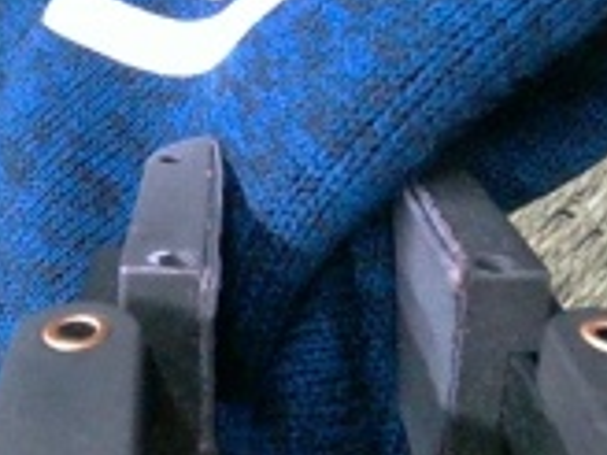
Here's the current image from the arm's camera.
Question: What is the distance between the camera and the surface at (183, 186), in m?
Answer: 0.085

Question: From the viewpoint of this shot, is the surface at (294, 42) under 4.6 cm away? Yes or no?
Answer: No

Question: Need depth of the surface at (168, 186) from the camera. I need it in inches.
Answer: 3.3

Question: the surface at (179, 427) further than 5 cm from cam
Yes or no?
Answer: Yes

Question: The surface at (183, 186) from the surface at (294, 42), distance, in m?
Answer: 0.022

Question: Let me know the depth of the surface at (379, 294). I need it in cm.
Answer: 9.4

